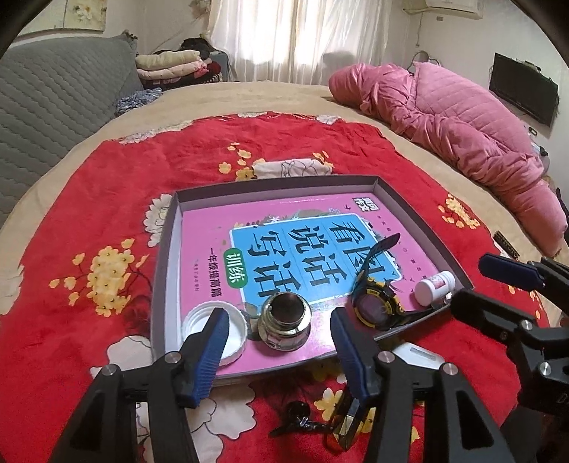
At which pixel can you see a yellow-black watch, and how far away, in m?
(377, 302), 0.162 m

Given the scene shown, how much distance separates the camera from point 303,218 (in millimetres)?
284

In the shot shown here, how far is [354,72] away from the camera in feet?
2.782

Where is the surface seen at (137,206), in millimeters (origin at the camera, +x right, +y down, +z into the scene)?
(-207, -40, 274)

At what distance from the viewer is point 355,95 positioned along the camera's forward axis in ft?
2.844

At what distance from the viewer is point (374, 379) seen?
63 millimetres

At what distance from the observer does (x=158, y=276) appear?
172 mm

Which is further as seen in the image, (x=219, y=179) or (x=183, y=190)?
(x=219, y=179)

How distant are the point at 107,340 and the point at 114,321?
0.030 meters

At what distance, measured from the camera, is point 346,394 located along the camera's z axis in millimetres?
138

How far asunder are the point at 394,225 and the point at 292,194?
148 millimetres

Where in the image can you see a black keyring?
(298, 412)

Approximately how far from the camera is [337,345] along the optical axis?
9.9 centimetres

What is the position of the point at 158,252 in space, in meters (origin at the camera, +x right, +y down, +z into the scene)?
(-0.116, 0.017, 0.188)

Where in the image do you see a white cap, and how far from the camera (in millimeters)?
(235, 328), 162 millimeters

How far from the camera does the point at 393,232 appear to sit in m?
0.280

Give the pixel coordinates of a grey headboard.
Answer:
(41, 116)

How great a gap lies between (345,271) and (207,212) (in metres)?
0.180

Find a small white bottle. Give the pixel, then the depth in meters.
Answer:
(432, 286), 0.182 meters

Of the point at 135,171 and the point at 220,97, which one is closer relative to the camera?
the point at 135,171

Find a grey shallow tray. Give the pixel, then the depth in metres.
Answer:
(279, 184), 0.304 metres

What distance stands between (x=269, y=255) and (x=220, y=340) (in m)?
0.140

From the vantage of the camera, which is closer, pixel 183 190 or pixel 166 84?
pixel 183 190
